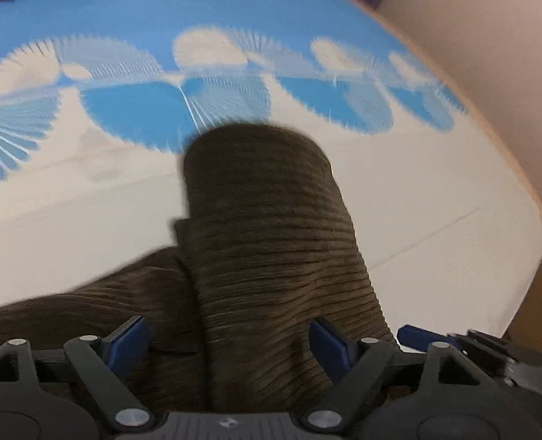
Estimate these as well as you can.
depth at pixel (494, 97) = 100.9 cm
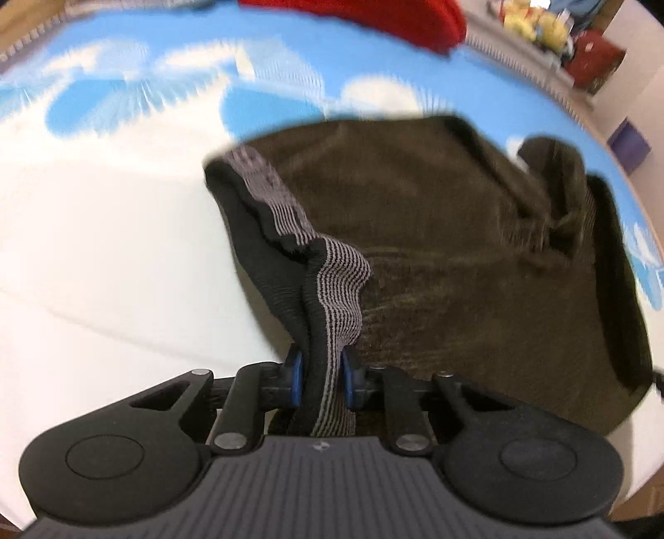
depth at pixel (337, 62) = 40.6 cm
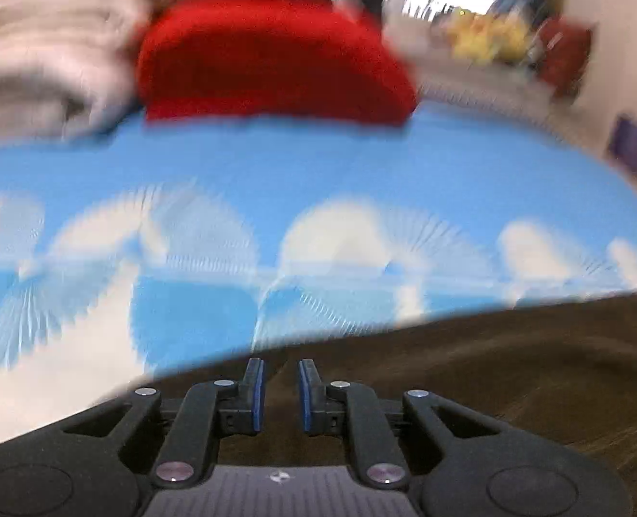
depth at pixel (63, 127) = 56.9 cm
